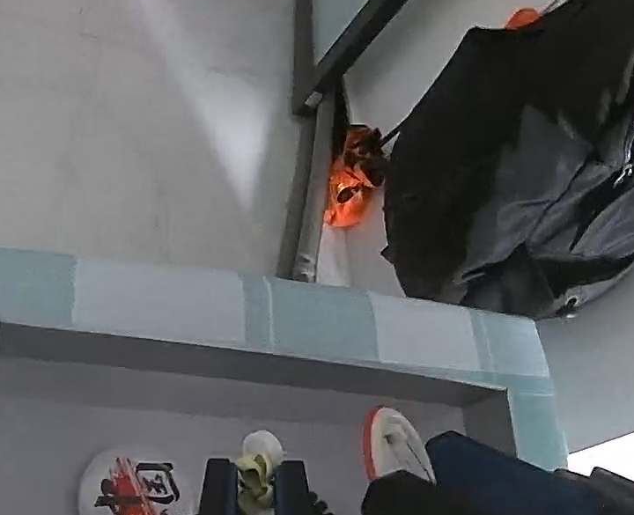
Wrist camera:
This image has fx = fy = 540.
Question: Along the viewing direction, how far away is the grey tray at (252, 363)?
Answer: approx. 15.2 centimeters

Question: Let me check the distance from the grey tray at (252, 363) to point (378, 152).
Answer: approx. 73.8 centimeters

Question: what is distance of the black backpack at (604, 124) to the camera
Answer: approx. 32.1 centimeters

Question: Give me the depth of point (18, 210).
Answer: approx. 64.4 centimeters

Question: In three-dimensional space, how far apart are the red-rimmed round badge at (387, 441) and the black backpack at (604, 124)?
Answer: approx. 28.8 centimeters

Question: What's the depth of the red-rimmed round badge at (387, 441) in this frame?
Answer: approx. 14.1 centimeters

